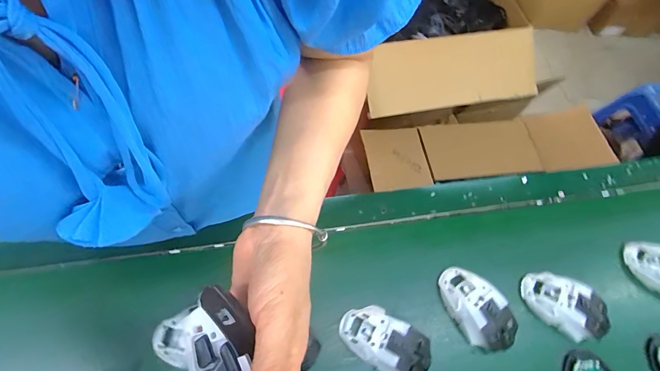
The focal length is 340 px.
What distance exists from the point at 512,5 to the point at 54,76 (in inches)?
43.26

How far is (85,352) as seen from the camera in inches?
17.36

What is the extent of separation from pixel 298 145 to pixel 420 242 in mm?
329

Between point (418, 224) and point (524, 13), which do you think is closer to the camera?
point (418, 224)

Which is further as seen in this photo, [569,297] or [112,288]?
[112,288]

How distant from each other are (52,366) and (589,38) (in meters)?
2.27

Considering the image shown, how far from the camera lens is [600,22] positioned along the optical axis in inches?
63.58

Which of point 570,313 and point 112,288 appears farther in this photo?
point 112,288

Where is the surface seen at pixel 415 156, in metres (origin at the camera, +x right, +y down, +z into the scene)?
(0.238, -0.081, 0.952)

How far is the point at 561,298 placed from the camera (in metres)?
0.46

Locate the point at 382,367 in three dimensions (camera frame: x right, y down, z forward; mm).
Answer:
(63, 218, 407)

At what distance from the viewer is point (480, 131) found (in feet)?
3.42

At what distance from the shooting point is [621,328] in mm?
469

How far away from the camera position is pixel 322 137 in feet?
0.89

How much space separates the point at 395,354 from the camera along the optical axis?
0.41 m

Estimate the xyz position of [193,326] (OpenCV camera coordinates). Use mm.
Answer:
(-78, 81, 195)

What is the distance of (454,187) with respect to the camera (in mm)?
550

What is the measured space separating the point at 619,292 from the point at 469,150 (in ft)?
1.92

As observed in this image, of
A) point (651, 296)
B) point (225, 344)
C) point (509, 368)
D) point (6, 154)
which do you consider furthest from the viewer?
point (651, 296)

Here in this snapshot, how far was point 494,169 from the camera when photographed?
0.96 metres

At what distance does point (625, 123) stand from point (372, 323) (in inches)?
56.99

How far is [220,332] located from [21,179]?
0.416 ft

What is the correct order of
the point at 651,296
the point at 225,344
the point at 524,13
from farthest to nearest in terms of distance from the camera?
the point at 524,13
the point at 651,296
the point at 225,344
